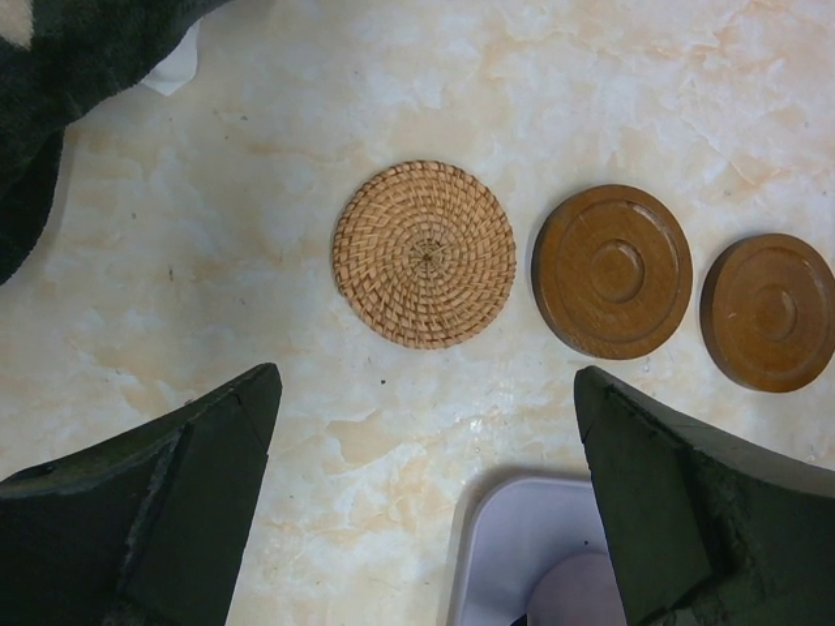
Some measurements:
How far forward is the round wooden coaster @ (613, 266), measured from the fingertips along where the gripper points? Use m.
The gripper's remaining advance to be level with the round wooden coaster @ (613, 266) is 0.15m.
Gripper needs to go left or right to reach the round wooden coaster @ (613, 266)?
The side of the gripper that the round wooden coaster @ (613, 266) is on is the right.
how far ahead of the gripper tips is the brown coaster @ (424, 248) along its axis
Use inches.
The along-axis distance from the fingertips to the brown coaster @ (424, 248) works out to 5in.
